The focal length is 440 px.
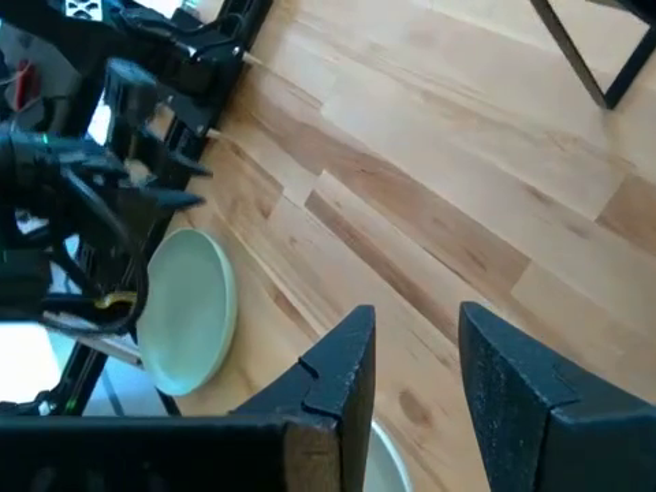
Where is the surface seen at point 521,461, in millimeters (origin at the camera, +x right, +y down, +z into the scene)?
(31, 34, 67)

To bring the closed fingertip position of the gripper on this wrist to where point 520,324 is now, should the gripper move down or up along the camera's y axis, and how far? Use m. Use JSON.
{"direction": "down", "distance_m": 0.038}

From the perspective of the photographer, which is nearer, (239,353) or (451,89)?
(451,89)

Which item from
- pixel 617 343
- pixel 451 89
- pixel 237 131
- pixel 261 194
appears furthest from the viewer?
pixel 237 131

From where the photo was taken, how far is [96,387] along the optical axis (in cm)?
74.5

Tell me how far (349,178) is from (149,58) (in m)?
0.283

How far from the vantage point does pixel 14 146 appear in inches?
12.72

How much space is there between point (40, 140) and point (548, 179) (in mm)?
369

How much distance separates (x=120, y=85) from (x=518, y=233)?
316mm

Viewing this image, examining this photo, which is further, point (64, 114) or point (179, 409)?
point (64, 114)

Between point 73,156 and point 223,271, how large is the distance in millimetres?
217

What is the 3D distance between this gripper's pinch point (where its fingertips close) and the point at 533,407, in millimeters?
46

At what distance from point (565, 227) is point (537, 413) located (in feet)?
0.895

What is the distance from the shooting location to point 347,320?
0.299 ft

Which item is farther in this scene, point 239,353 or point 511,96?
point 239,353

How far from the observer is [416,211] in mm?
380

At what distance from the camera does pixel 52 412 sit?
2.488ft

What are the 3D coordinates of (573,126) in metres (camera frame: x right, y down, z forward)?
(0.176, -0.086, 0.299)

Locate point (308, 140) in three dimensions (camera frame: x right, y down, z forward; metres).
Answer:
(-0.020, -0.115, 0.487)

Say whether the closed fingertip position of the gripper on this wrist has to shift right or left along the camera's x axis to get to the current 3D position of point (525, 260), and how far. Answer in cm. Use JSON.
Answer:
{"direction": "right", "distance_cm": 12.3}

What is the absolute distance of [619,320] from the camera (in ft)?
0.868

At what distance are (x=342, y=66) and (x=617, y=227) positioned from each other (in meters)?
0.314

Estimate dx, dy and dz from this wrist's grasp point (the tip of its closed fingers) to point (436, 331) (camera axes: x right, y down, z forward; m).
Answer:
(0.067, 0.051, 0.244)

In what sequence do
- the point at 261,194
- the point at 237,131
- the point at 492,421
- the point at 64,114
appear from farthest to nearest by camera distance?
the point at 64,114, the point at 237,131, the point at 261,194, the point at 492,421

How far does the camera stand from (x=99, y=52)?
1.618ft

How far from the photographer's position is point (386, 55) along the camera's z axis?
426 mm

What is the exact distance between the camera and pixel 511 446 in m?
0.070
